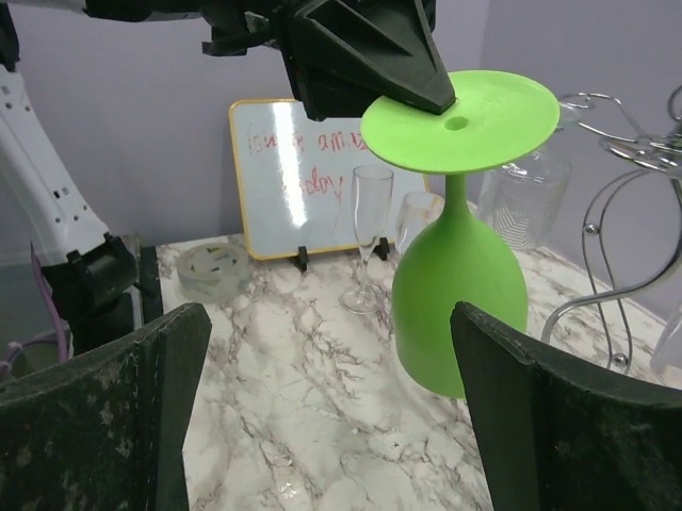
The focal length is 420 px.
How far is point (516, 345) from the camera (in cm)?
9.8
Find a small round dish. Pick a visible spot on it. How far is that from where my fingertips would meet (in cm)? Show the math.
Where the fingertips would meet: at (327, 313), depth ≈ 14.9 cm
Small round dish: at (214, 267), depth ≈ 64.2 cm
Forward = object depth - fingertip depth = 64.2 - 14.9 = 49.3 cm
Right of the fingertips ≈ -19.3 cm
Down from the fingertips ≈ -0.5 cm
Total distance = √(forward² + right² + down²) = √(49.3² + (-19.3)² + (-0.5)²) = 52.9 cm
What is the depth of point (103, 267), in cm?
46.2
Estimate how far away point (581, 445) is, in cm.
6.7
